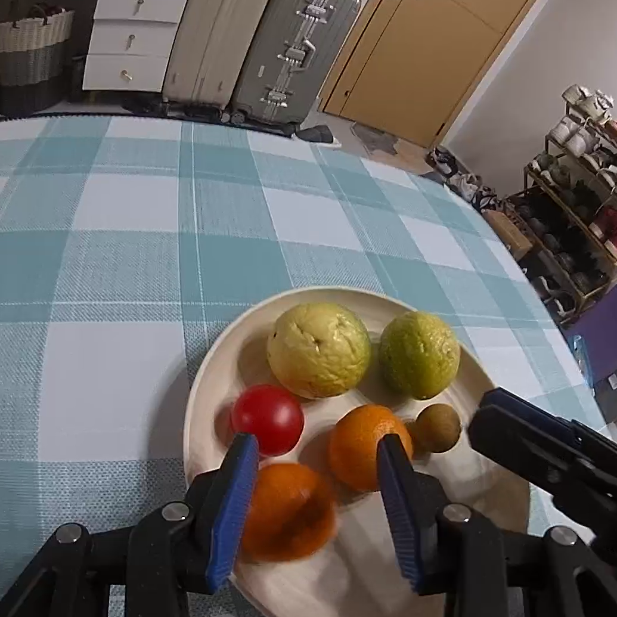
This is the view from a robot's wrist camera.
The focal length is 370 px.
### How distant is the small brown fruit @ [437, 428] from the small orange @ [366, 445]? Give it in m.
I'd say 0.058 m.

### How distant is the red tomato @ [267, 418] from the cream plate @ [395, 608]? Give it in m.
I'd say 0.133 m.

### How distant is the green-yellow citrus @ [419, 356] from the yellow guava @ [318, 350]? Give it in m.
I'd say 0.072 m.

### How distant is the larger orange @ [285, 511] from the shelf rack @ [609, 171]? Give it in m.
I'd say 2.052 m.

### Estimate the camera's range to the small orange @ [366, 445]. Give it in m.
The small orange @ [366, 445] sits about 0.183 m away.

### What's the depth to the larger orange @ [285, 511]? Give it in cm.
14.0 cm.

